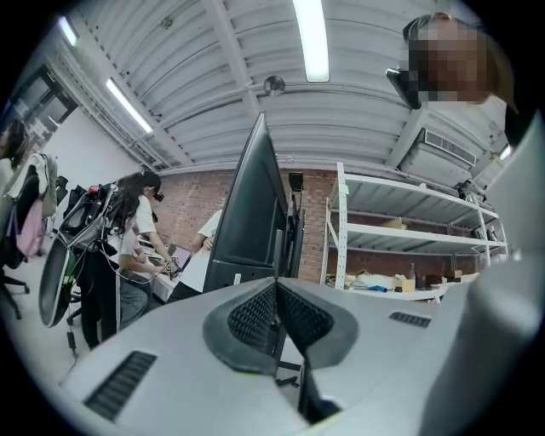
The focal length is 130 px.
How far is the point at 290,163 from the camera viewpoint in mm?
1858

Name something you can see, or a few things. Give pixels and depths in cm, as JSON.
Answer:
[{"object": "screen", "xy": [251, 213], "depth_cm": 38.2}]

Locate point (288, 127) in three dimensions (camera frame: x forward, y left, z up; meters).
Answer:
(1.618, -0.210, 1.286)

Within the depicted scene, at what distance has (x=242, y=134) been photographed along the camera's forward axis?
73.47 inches

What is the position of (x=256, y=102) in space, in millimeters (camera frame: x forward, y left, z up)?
(1303, 214, 1451)

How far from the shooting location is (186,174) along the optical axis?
8.083ft

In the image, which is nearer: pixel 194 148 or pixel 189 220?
pixel 189 220

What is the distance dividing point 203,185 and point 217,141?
85.0 centimetres

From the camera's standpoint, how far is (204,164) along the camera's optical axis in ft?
7.33

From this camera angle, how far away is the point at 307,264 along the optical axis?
1.34 m

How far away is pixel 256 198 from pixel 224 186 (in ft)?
6.05

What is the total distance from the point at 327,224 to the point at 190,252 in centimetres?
167.1

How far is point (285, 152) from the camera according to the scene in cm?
206.5

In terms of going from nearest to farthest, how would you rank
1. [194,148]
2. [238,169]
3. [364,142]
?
[238,169]
[364,142]
[194,148]

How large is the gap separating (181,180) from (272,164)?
2.79 meters

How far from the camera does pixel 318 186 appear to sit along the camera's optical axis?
1.68m

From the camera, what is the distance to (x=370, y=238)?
84.6 cm

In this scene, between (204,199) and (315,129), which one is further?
(204,199)
